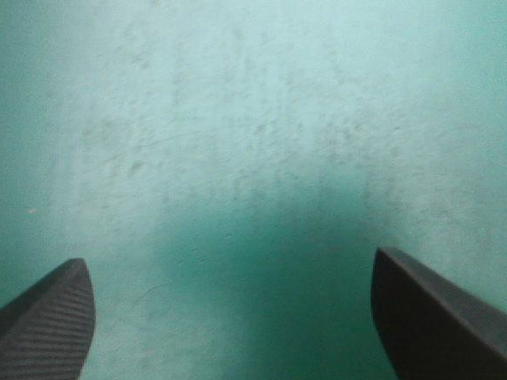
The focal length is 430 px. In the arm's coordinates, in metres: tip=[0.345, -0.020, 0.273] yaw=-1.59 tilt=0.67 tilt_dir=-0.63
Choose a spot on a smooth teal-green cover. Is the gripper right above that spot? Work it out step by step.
Smooth teal-green cover: pixel (223, 145)
Going straight down, the gripper lands at: (112, 265)
Error right in the image: about 0.084 m
Error up in the image: about 0.090 m
Image right, in the arm's axes = (cos(yaw), sin(yaw)) = (cos(-1.59), sin(-1.59)) = (-0.019, -1.000)
Image up, in the arm's axes = (-sin(yaw), cos(yaw)) = (1.000, -0.019)
Move = error right * image right + error up * image up = 0.084 * (-0.019, -1.000) + 0.090 * (1.000, -0.019) = (0.088, -0.086) m
Goal = tip + move = (0.345, -0.020) + (0.088, -0.086) = (0.433, -0.106) m
Length of the move = sqrt(0.088^2 + (-0.086)^2) = 0.123 m
Lined up (within 0.02 m)? 0.123 >= 0.02, so no
